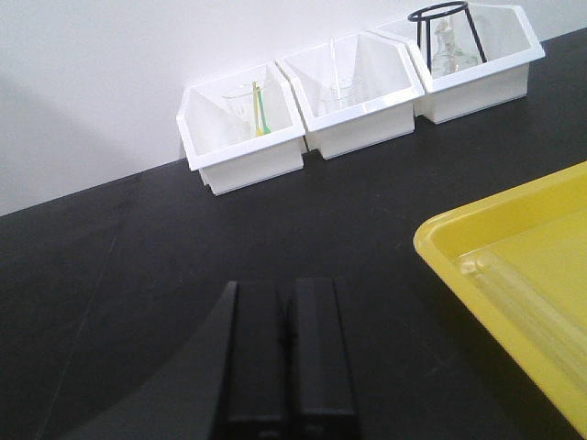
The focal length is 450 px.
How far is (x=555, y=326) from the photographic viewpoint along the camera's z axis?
287mm

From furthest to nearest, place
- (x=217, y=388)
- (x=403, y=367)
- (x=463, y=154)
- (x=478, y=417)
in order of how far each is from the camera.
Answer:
(x=463, y=154) > (x=403, y=367) > (x=478, y=417) > (x=217, y=388)

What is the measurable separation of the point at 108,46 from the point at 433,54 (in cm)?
49.7

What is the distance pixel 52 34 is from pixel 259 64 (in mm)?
320

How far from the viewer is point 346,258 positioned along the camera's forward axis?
16.31 inches

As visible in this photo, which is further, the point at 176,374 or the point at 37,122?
the point at 37,122

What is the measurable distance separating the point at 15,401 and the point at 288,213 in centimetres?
31.2

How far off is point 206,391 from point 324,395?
2.0cm

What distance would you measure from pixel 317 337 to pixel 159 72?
0.724 meters

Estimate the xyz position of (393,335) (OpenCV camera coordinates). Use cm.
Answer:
(7.7, 9.4, 31.6)

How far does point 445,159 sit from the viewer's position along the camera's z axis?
529 mm

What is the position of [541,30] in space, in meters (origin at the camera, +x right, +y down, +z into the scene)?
(0.458, -0.305, 0.803)

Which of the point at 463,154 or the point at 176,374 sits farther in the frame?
the point at 463,154

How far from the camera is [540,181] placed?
1.240 feet

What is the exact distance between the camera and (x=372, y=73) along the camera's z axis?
706 mm

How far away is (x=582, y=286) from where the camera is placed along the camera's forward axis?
311 millimetres

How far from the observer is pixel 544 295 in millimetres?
312

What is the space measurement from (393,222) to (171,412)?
0.401m

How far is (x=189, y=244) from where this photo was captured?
525 mm

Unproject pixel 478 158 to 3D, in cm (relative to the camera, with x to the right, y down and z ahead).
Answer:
(22.0, -5.0, 51.1)

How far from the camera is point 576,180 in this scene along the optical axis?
373 mm

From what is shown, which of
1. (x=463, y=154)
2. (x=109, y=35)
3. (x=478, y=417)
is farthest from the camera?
(x=109, y=35)
